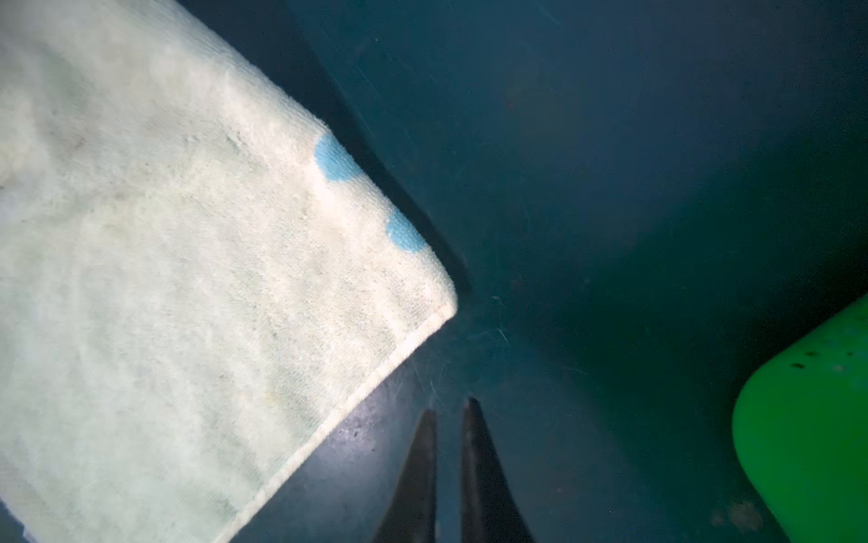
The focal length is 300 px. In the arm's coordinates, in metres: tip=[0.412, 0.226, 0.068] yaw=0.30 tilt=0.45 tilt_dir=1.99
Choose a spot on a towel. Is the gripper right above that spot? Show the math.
Towel: at (221, 285)
Going straight down, the gripper lands at: (438, 360)
Gap right in the image ~ -0.101 m
Gap up in the image ~ 0.034 m
Image right, in the arm's axes = (cos(yaw), sin(yaw)) = (cos(0.30), sin(0.30)) = (0.955, 0.296)
Image up, in the arm's axes = (-sin(yaw), cos(yaw)) = (-0.296, 0.955)
Move = gap right * image right + gap up * image up = -0.101 * (0.955, 0.296) + 0.034 * (-0.296, 0.955) = (-0.107, 0.003) m
Target = tip + move = (0.412, 0.226) + (-0.107, 0.003) = (0.305, 0.229) m
Length of the move = sqrt((-0.107)**2 + 0.003**2) = 0.107 m
Lined up (within 0.02 m)? 0.107 >= 0.02, so no
